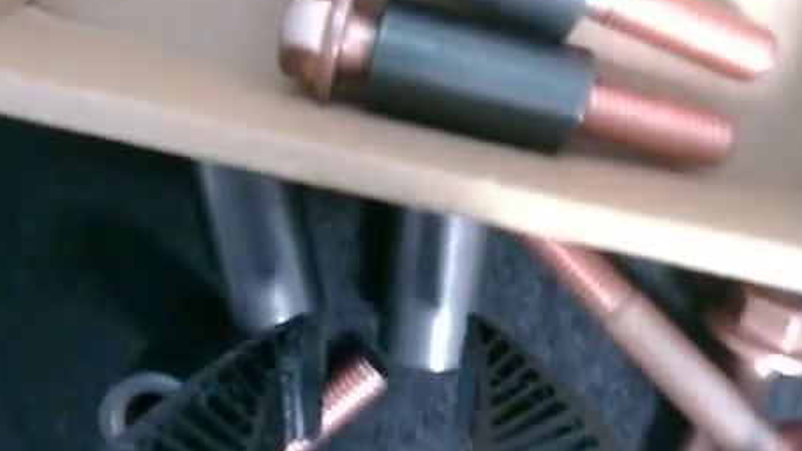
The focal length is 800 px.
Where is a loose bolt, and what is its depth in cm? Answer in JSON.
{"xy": [344, 395], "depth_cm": 15.6}
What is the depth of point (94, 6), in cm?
14.5
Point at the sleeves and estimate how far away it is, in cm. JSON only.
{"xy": [430, 270], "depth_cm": 14.2}
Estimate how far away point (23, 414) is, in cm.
17.5
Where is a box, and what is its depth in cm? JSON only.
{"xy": [150, 96], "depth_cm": 11.3}
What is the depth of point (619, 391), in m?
0.162
